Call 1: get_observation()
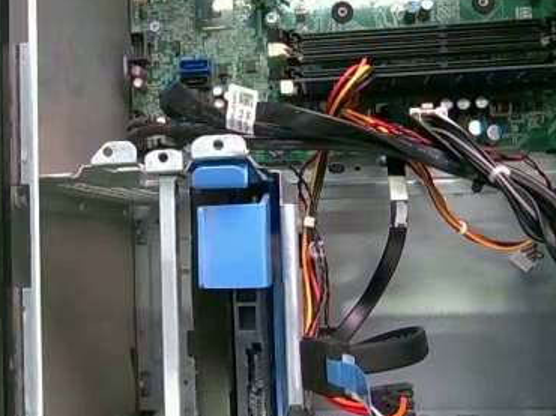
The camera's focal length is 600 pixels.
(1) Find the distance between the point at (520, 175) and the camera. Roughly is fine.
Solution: 10 inches
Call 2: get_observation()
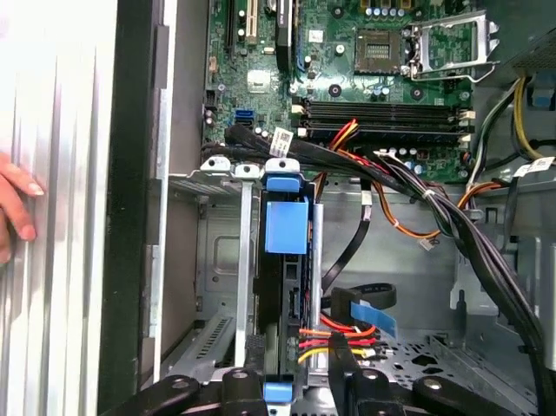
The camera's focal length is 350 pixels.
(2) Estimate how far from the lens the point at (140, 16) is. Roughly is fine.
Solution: 6 inches
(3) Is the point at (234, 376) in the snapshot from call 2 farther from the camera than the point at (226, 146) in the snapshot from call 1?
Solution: No
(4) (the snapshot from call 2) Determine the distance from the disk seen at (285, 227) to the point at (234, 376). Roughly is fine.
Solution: 3 inches
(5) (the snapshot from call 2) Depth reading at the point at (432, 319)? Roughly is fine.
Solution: 13 inches
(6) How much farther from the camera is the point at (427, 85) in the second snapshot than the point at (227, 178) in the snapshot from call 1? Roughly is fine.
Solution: 5 inches
